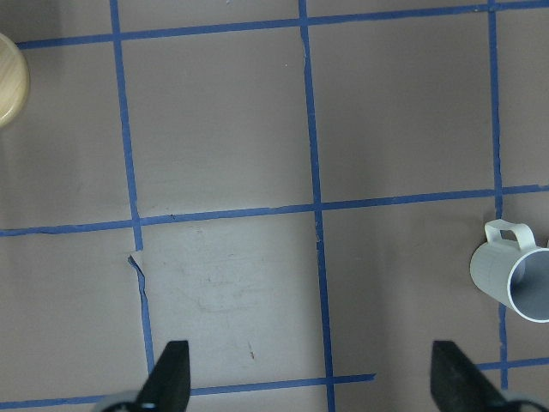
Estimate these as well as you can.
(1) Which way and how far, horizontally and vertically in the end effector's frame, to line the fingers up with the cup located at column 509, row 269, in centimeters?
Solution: Right by 25 cm, then down by 4 cm.
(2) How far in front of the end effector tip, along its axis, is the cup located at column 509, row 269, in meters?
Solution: 0.28 m.
